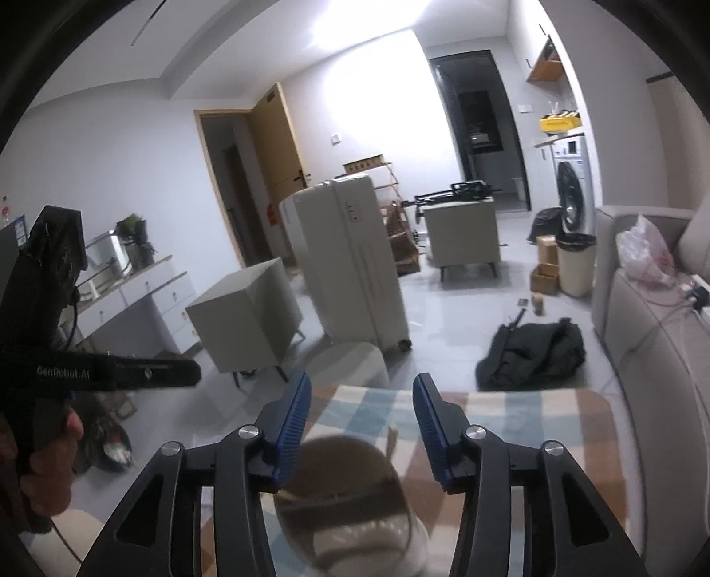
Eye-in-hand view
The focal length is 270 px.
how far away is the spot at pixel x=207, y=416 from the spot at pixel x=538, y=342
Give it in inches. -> 55.6 inches
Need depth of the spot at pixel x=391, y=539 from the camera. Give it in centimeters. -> 16.5 centimeters
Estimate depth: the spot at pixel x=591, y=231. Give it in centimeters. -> 110.5 centimeters
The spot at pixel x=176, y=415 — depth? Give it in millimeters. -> 1108 millimeters
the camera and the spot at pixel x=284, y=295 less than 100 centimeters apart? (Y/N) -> N
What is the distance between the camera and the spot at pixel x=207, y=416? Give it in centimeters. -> 105.8 centimeters
